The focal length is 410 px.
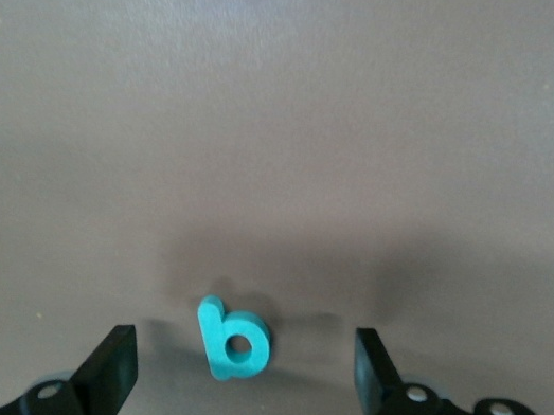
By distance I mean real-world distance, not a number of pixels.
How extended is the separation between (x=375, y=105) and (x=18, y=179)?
14.3 centimetres

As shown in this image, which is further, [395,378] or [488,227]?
[488,227]

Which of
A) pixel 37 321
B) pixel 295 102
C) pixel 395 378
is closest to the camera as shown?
pixel 395 378

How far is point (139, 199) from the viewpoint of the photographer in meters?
0.160

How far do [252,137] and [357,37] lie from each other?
2.07 inches

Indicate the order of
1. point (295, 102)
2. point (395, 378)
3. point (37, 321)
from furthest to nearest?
point (37, 321) → point (295, 102) → point (395, 378)

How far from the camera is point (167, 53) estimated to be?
0.151 metres

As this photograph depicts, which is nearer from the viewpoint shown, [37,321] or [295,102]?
[295,102]

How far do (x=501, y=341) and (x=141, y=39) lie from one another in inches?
7.09

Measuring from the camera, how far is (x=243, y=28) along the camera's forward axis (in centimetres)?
14.8

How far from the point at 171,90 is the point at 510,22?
12.5 cm

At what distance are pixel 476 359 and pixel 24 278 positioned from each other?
185 mm

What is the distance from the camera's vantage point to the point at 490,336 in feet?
0.525

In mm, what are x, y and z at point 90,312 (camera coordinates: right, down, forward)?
(-77, 43, 169)

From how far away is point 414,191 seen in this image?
0.503 feet

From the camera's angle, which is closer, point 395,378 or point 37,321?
point 395,378

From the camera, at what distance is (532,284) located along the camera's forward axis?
0.512 feet

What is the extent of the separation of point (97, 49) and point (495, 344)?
0.625 ft

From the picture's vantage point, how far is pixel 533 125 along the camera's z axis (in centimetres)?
14.7

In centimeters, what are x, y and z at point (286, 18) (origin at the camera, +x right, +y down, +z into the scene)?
(0.3, -6.9, 14.6)

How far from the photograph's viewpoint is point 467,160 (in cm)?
15.0

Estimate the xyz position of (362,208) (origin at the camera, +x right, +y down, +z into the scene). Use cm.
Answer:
(3.2, 0.0, 15.5)

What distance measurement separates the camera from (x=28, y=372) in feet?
0.575
